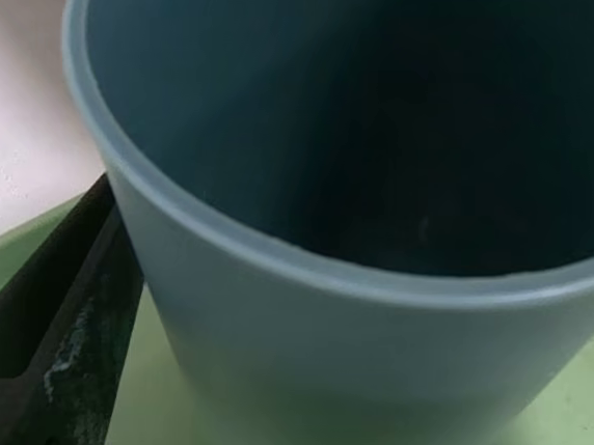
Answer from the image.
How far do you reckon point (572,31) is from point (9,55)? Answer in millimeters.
186 mm.
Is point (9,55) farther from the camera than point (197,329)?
Yes.
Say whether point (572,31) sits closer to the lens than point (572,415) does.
Yes.
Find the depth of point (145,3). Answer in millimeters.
83 mm.
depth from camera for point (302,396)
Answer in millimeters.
74 mm.
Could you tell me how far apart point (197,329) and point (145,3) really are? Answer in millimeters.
41 mm.
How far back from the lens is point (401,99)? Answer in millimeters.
117 mm.
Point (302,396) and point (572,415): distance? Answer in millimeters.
104 mm.
